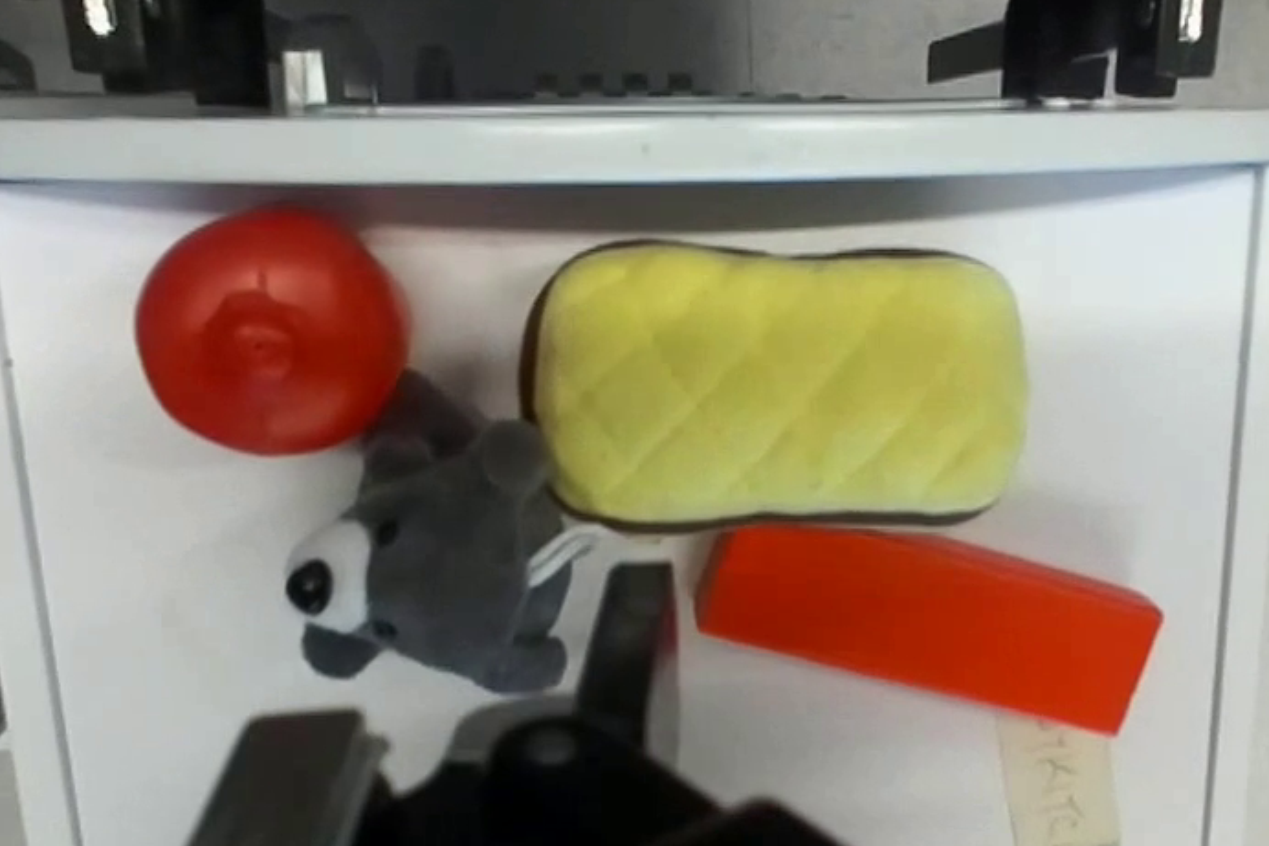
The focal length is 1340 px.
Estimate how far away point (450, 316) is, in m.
0.254
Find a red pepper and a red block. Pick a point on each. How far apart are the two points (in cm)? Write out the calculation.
Red pepper: pixel (274, 327), depth ≈ 20.6 cm
Red block: pixel (926, 623), depth ≈ 26.9 cm
Difference across the image ≈ 11.8 cm
Depth difference = 26.9 - 20.6 = 6.3 cm
Distance = sqrt(difference across the image^2 + depth difference^2) = sqrt(11.8^2 + 6.3^2) = 13.4 cm
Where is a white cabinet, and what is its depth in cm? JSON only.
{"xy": [110, 663], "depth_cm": 26.0}
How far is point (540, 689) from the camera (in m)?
0.226
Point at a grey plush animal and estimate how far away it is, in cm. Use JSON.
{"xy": [442, 567], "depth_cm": 21.5}
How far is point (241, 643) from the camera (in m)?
0.263
